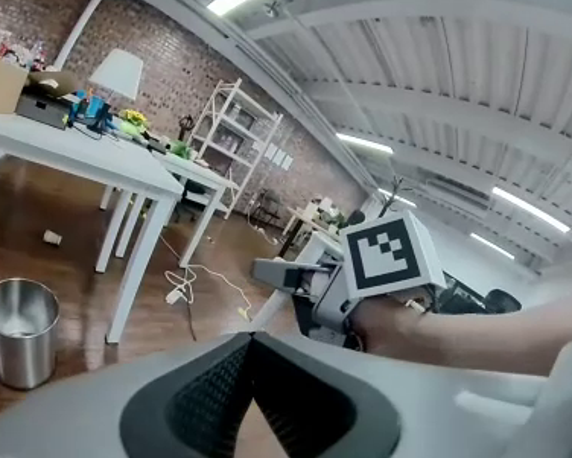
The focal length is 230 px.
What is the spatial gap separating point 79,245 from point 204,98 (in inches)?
117.70

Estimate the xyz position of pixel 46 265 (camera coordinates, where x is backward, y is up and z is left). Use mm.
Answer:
(-813, -207, 1238)

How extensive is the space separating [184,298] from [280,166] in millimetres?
4018

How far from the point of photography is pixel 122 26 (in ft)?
6.208

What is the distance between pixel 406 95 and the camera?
277.7 centimetres

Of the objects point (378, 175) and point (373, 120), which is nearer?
point (373, 120)

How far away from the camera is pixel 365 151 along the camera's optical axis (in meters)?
5.443

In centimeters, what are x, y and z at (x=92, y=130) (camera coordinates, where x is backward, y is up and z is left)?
(-72.0, 42.8, 80.9)

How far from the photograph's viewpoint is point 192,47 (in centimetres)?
264.1

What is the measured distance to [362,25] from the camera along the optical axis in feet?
6.747

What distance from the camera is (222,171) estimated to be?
13.087 feet

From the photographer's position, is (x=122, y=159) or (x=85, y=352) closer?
(x=122, y=159)

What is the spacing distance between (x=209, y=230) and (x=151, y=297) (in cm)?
174.2

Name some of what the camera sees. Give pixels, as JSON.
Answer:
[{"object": "trash can", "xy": [20, 329]}]

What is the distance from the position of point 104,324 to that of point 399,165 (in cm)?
597.1

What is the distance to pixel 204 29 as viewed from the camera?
2.584m

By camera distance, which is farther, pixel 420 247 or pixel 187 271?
pixel 187 271

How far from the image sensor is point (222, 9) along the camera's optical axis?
1.849m
